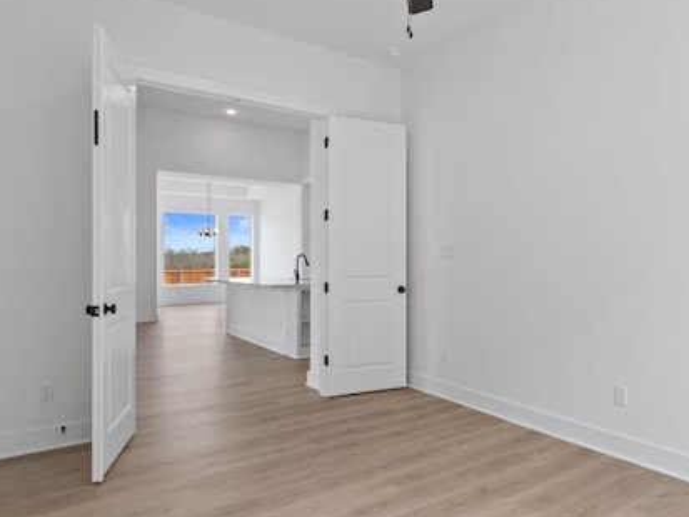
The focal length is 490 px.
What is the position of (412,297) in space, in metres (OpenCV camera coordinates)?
(0.67, 0.38, 4.76)

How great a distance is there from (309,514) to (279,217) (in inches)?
420

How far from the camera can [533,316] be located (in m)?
3.55

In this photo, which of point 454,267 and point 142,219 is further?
point 142,219

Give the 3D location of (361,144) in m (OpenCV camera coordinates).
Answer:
(0.16, -1.04, 4.52)

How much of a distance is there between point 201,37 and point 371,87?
1.61 meters

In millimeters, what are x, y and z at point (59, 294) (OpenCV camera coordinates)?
(-1856, 237, 3348)

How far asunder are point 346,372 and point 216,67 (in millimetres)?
2768

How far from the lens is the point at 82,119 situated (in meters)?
3.42

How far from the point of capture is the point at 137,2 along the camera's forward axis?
144 inches

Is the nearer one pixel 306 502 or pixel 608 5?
pixel 306 502

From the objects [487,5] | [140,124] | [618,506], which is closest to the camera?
[618,506]

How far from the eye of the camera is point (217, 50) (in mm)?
3987

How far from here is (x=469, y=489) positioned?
256cm

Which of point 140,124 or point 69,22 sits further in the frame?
point 140,124

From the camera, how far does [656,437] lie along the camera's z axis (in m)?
2.78

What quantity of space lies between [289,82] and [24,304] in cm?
261

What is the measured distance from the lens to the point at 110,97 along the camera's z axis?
9.68 feet

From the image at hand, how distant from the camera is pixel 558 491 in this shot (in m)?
2.53

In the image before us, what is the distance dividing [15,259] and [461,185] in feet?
10.8

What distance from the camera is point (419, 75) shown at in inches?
185

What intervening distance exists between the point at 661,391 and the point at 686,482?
1.62ft

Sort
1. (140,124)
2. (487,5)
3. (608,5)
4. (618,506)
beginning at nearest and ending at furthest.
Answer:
(618,506)
(608,5)
(487,5)
(140,124)
